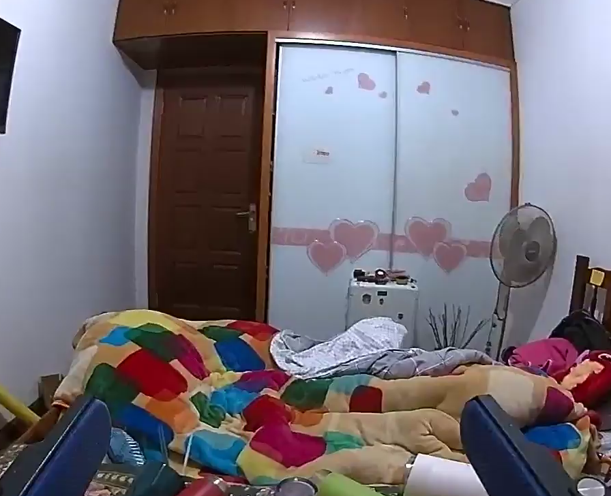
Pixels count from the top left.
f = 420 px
> Which one is farther, camera-wise: the dark teal cup at [150, 493] or the surface at [502, 313]?
the surface at [502, 313]
> Is the white cup at [449, 488] further back in the scene than the surface at [586, 247]?
no
> How far is the surface at [82, 8] beyond the surface at [46, 479] as seen from the camera? A rough figure will do.
6 ft
> How far from the camera would you say the surface at [367, 32] is? A rough figure will do.
8 ft
> What is the distance between the camera and the surface at [156, 232]? A rough figure will do.
10 ft
> please estimate depth for the surface at [603, 213]
A rough figure will do.
5 ft
